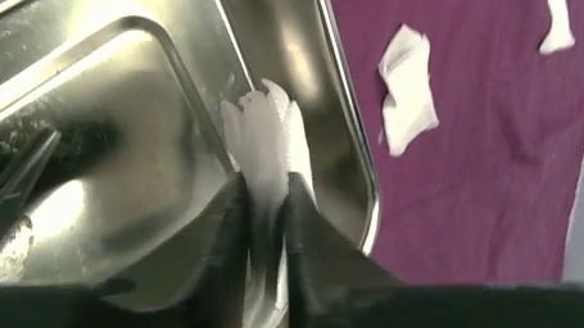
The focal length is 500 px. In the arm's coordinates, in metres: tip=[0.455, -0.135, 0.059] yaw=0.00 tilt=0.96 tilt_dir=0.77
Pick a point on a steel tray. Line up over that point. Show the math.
Steel tray: at (320, 28)
Where the gripper would land: (181, 144)
Offset right in the picture: about 0.026 m
Offset up in the picture: about 0.042 m
Picture right, in the arm's axes = (cos(yaw), sin(yaw)) = (cos(0.00), sin(0.00)) = (1.000, 0.000)
Picture up, in the arm's axes = (-sin(yaw), cos(yaw)) = (0.000, 1.000)
Move = offset right * picture right + offset up * picture up = 0.026 * (1.000, 0.000) + 0.042 * (0.000, 1.000) = (0.026, 0.042) m
New position = tip + move = (0.455, -0.135) + (0.026, 0.042) = (0.481, -0.093) m
Length of the move = sqrt(0.026^2 + 0.042^2) = 0.049 m
Lined up before the move (within 0.02 m)? 0.049 >= 0.02, so no
